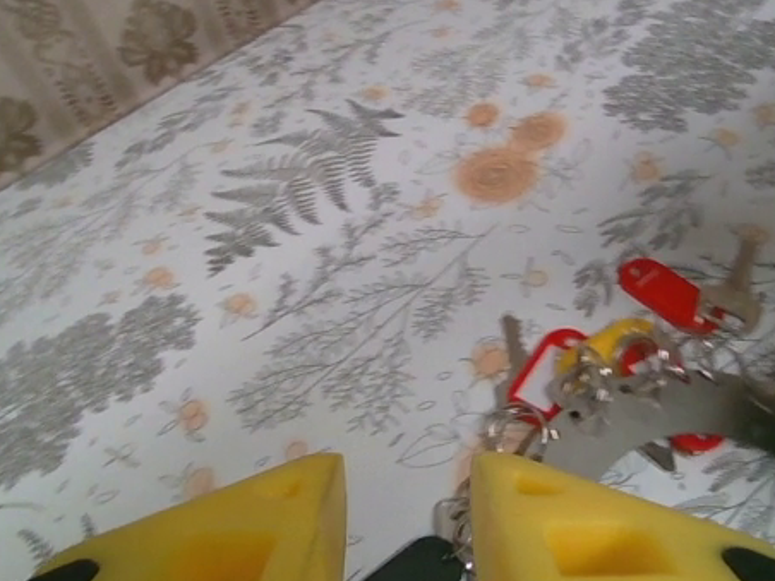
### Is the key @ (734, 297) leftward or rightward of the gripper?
Right

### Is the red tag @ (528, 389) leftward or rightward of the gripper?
Right

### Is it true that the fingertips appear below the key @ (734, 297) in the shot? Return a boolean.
True

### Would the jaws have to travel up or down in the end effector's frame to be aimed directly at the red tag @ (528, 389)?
Down

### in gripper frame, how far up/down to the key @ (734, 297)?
Down: 0.07 meters

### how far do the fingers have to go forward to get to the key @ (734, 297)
Approximately 0.17 meters

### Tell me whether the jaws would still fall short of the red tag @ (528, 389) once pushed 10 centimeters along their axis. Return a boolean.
True

